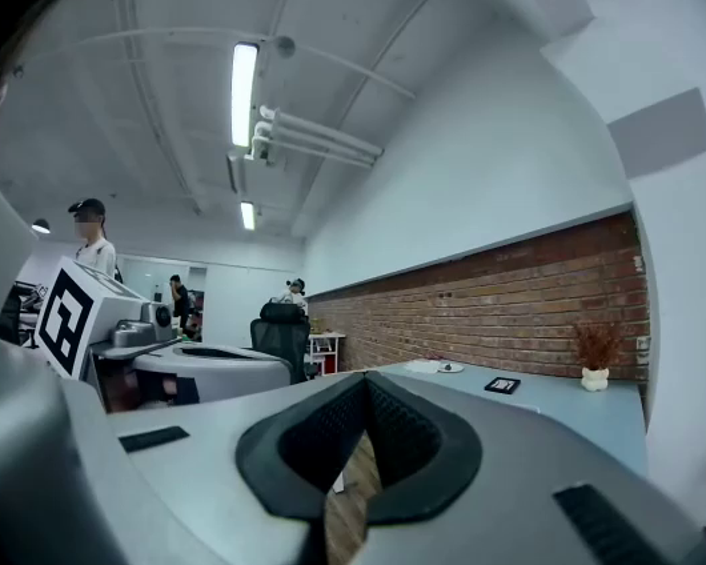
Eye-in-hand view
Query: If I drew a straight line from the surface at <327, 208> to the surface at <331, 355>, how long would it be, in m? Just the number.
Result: 2.65
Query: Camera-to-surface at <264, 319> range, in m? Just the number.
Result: 1.67
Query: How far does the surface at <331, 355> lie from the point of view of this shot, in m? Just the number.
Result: 2.70
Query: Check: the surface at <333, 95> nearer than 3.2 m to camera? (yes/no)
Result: Yes.
